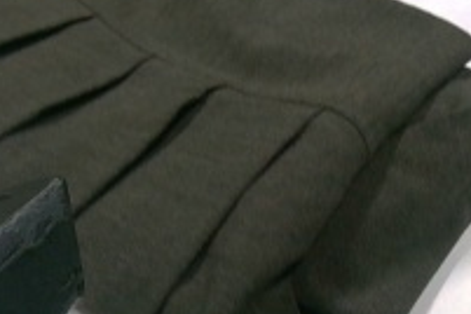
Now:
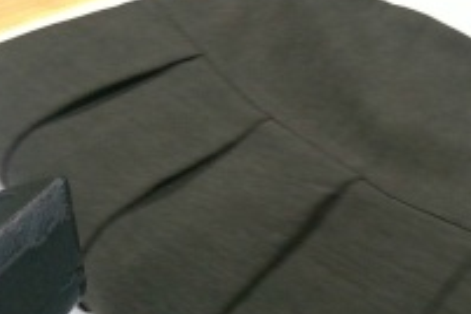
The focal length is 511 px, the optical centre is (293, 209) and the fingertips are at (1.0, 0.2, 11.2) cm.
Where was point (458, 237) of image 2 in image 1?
[300, 110]
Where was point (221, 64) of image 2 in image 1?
[114, 22]
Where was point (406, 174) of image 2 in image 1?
[271, 82]
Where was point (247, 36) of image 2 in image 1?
[140, 0]
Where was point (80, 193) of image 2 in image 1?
out of view
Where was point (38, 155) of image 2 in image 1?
out of view
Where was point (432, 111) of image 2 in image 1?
[302, 36]
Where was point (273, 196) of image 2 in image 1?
[146, 108]
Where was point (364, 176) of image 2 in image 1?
[228, 83]
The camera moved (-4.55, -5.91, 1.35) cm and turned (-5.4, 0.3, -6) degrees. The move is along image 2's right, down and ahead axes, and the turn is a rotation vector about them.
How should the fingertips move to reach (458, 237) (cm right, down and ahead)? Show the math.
In image 1: (300, 110)
Lens distortion: small
Without the rotation = (300, 110) rotated by (5.4, -0.3, 6) degrees = (311, 60)
Parallax in y = 60 − 237 = -177 px
Pixels from centre = 60 − 209 = -149 px
Depth = (focal length × move down − pixels from centre × move ahead) ÷ parallax = (511 × (-5.91) − (-149) × 1.35) ÷ (-177) = (-3020.01 − (-201.15)) ÷ (-177) = -2818.86 ÷ (-177) = 15.9 cm
Right of the camera = (x − centre x) × depth ÷ focal length = (458 − 293) × 15.9 ÷ 511 = 5.1 cm
Down from the camera = (y − centre y) × depth ÷ focal length = (237 − 209) × 15.9 ÷ 511 = 0.9 cm
From the fingertips = (right, down, depth) − fingertips = (5.1, 0.9, 15.9) − (1.0, 0.2, 11.2) = (4.1, 0.7, 4.7) cm
Between the fingers? no
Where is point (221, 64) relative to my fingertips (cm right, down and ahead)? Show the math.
In image 1: (114, 22)
Lens distortion: small
Without the rotation = (114, 22) rotated by (5.4, -0.3, 6) degrees = (127, -54)
Parallax in y = -54 − 64 = -118 px
Pixels from centre = -54 − 209 = -263 px
Depth = (focal length × move down − pixels from centre × move ahead) ÷ parallax = (511 × (-5.91) − (-263) × 1.35) ÷ (-118) = (-3020.01 − (-355.05)) ÷ (-118) = -2664.96 ÷ (-118) = 22.6 cm
Right of the camera = (x − centre x) × depth ÷ focal length = (221 − 293) × 22.6 ÷ 511 = -3.2 cm
Down from the camera = (y − centre y) × depth ÷ focal length = (64 − 209) × 22.6 ÷ 511 = -6.4 cm
From the fingertips = (right, down, depth) − fingertips = (-3.2, -6.4, 22.6) − (1.0, 0.2, 11.2) = (-4.2, -6.6, 11.4) cm
Between the fingers? no
